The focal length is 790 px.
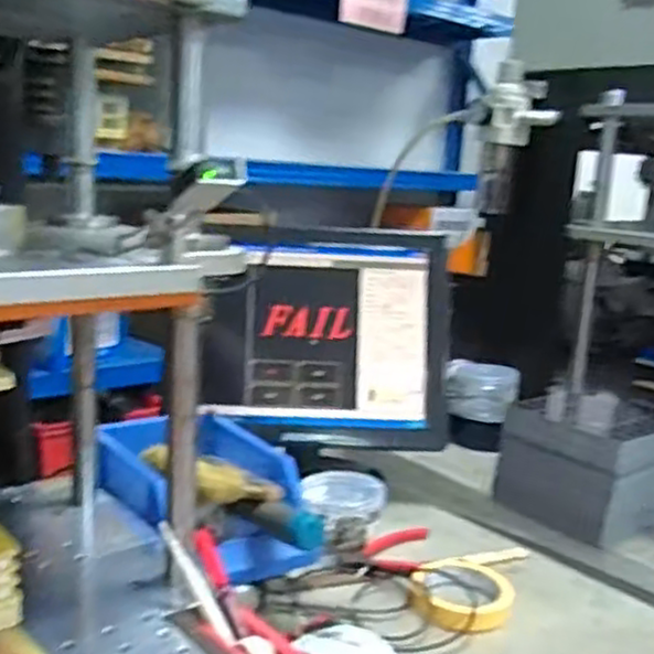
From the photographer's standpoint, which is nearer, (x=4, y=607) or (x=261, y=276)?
(x=4, y=607)

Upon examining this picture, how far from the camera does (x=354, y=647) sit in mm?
638

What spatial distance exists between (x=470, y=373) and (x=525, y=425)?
0.286 m

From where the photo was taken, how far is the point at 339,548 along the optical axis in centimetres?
84.1

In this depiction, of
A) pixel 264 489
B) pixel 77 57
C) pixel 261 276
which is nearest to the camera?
pixel 77 57

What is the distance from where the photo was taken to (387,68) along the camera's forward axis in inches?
103.75

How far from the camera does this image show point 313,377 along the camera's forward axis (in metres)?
0.984

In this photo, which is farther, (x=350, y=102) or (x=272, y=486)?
(x=350, y=102)

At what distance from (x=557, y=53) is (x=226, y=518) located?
871 mm

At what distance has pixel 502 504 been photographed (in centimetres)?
100.8

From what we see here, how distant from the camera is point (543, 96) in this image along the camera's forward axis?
123.8 cm

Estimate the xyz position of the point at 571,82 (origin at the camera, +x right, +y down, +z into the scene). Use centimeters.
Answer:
(37.5, -37.5, 122.1)

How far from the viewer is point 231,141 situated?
277.3cm

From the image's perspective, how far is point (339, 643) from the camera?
64.3 centimetres

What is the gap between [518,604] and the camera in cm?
75.0

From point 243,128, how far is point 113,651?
2363mm

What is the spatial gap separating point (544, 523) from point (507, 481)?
6.7cm

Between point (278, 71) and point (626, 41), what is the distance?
5.434 ft

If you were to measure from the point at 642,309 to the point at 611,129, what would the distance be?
1.824 ft

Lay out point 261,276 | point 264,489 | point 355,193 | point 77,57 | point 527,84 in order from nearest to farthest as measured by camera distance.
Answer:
point 77,57 < point 264,489 < point 261,276 < point 527,84 < point 355,193

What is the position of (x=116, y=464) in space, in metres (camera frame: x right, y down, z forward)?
(-0.219, 0.144, 0.825)

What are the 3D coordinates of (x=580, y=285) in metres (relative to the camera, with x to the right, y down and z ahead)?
(0.387, -0.064, 1.210)

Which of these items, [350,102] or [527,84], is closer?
[527,84]
